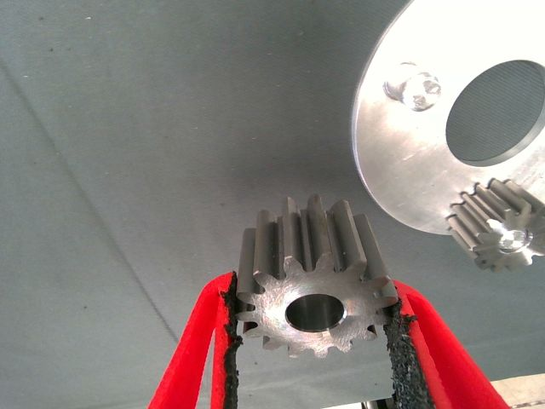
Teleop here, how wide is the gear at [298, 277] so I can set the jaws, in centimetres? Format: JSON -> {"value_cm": 3.9}
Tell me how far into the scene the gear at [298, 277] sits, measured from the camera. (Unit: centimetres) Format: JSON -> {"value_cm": 8.0}
